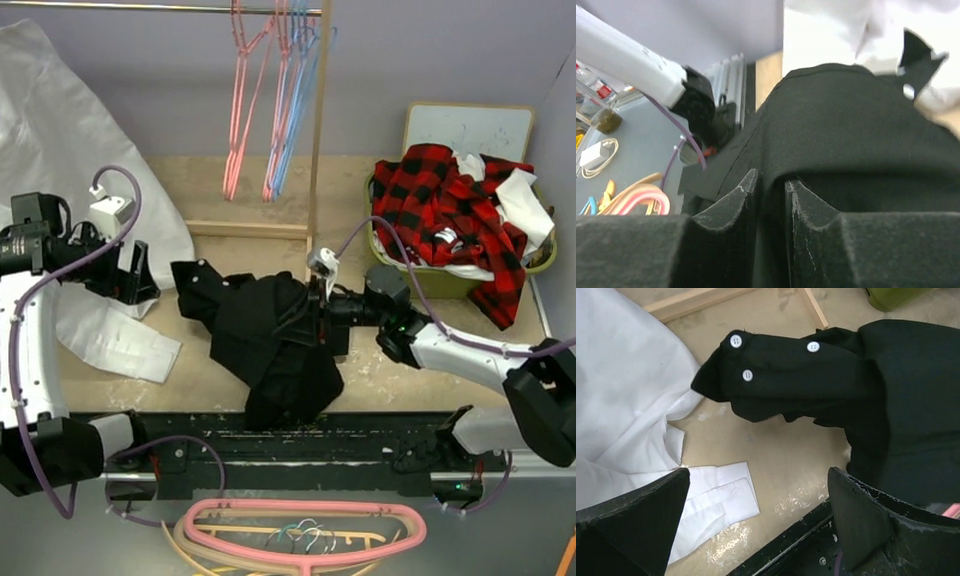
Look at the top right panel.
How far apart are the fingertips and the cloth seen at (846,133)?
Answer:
55 millimetres.
